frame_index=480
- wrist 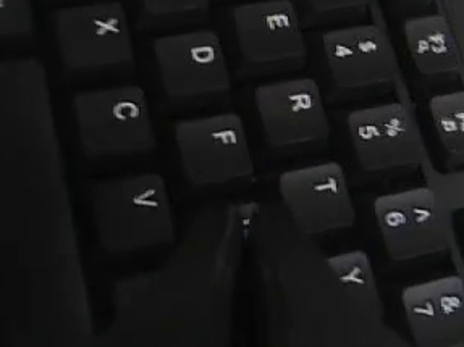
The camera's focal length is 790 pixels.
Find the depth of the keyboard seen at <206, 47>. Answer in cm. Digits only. 17.1
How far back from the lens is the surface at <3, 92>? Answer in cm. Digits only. 16.0
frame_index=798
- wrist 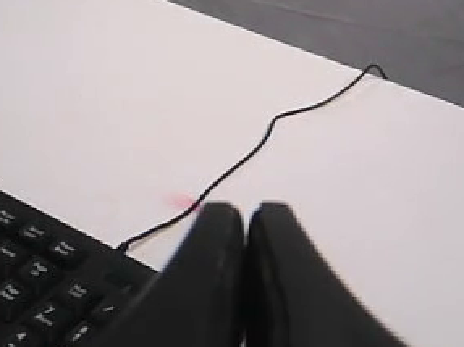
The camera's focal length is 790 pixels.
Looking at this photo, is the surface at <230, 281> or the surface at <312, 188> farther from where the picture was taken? surface at <312, 188>
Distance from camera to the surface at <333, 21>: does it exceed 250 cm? no
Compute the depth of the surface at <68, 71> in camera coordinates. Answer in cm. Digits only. 61.0
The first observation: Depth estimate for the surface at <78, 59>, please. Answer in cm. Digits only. 16.4
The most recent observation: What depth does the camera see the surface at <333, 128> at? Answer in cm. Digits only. 61.0
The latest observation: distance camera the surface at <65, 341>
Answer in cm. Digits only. 35.5
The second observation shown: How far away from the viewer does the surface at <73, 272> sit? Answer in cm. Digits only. 39.2
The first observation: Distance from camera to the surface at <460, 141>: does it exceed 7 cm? yes
